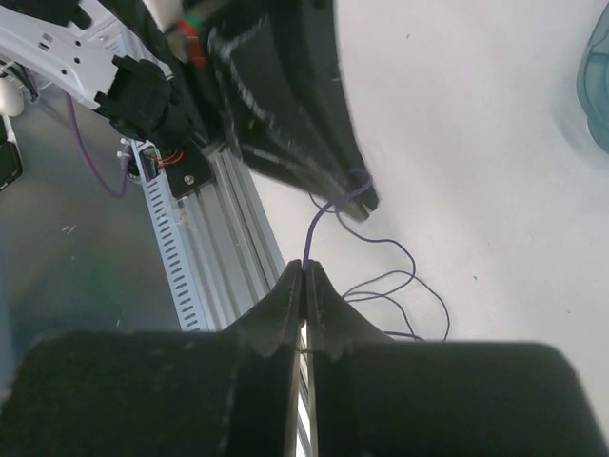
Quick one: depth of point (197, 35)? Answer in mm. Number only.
142
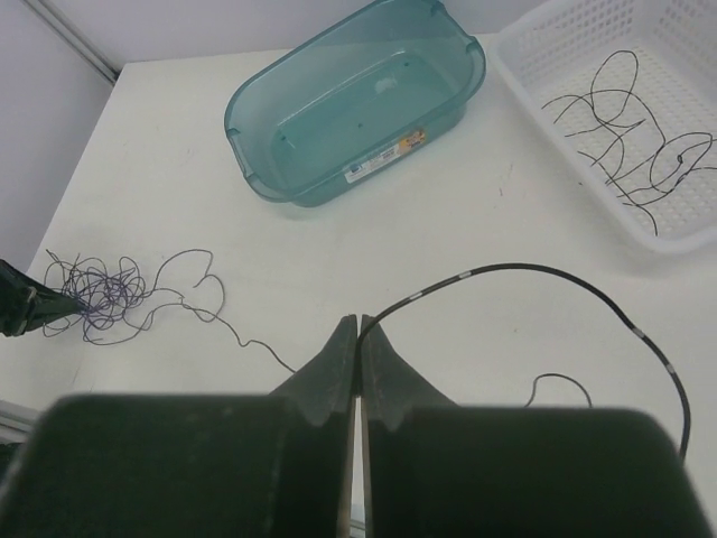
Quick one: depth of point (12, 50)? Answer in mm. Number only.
817
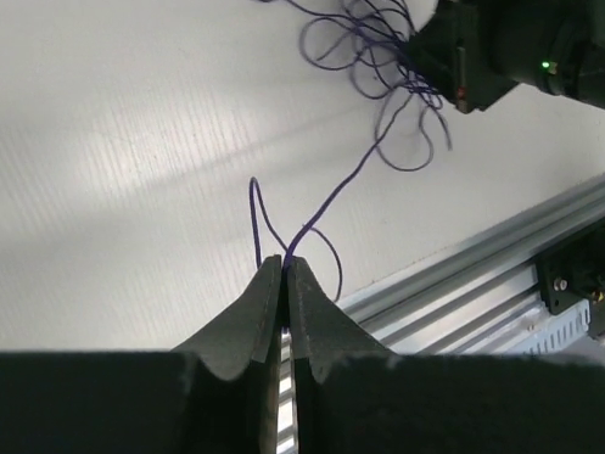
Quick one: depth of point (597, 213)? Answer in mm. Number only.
539
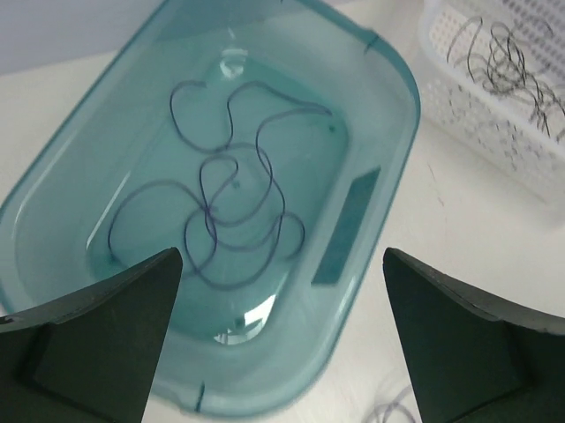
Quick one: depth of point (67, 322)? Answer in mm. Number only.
74
